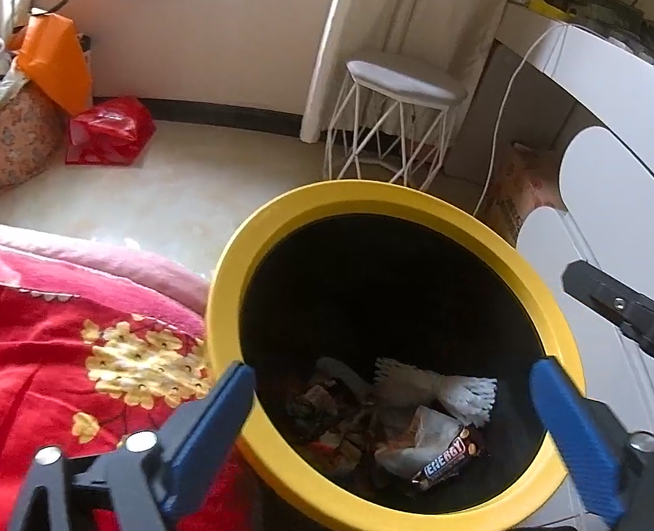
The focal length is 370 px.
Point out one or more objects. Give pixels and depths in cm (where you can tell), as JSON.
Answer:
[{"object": "dark snack-bar wrapper", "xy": [446, 459], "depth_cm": 25.4}, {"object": "red flowered blanket", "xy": [27, 367]}]

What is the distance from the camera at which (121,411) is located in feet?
0.582

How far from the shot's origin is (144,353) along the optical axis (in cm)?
21.2

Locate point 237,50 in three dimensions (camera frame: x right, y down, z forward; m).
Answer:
(-0.348, -0.756, 1.144)

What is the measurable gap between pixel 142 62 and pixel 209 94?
32.5cm

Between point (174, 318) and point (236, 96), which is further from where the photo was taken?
point (236, 96)

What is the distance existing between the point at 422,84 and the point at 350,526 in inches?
36.61

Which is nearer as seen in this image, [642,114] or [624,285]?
[624,285]

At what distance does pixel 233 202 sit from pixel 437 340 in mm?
877

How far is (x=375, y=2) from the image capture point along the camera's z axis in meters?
0.869

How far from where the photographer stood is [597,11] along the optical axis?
2.148 feet

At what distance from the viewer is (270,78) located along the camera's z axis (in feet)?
4.009

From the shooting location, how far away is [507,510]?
5.83 inches

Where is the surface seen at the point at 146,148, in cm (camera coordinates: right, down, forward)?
(-68.3, -42.5, 122.0)

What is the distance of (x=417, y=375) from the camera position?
0.356 metres

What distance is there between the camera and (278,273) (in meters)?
0.258

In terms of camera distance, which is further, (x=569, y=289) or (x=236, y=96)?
(x=236, y=96)

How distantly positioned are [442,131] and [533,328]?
793 millimetres
